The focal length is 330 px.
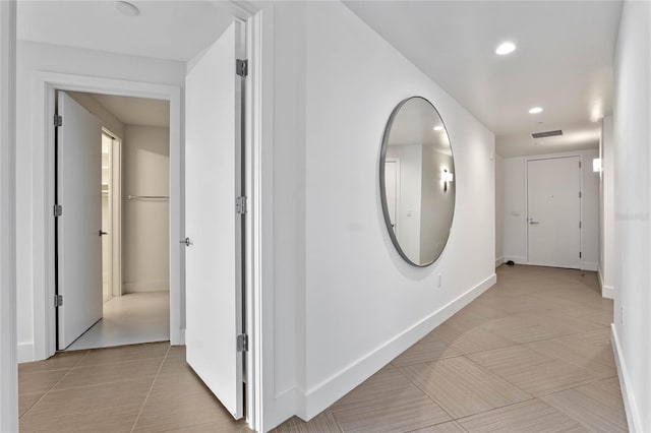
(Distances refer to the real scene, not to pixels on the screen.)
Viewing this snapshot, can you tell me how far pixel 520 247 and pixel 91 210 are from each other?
7.46 metres

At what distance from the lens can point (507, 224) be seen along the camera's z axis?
712 cm

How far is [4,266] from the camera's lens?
2.82 ft

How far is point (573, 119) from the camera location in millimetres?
4297

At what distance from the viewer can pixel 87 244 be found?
2.91 meters

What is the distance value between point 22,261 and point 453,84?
389 cm

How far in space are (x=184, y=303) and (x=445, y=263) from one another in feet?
8.01

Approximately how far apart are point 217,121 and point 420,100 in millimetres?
1762

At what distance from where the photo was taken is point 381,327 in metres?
2.27

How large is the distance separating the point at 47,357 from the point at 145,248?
2.25 meters

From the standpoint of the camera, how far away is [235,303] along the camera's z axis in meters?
1.69

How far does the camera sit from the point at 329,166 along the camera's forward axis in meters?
1.83

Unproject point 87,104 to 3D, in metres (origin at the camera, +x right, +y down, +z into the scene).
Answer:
(-2.33, -1.10, 3.21)

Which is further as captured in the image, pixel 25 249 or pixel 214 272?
pixel 25 249

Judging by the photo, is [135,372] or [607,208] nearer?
[135,372]

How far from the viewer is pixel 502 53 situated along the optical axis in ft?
8.34

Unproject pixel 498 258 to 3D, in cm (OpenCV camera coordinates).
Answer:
(366, 89, 688)

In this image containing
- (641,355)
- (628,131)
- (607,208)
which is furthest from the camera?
(607,208)

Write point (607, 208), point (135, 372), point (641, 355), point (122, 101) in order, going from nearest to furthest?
point (641, 355) → point (135, 372) → point (122, 101) → point (607, 208)

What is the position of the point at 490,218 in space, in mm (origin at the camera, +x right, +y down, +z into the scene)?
(2350, 22, 4641)

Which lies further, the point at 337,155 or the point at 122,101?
the point at 122,101

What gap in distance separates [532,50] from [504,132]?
9.04 ft

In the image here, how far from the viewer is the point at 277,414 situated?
1626 mm
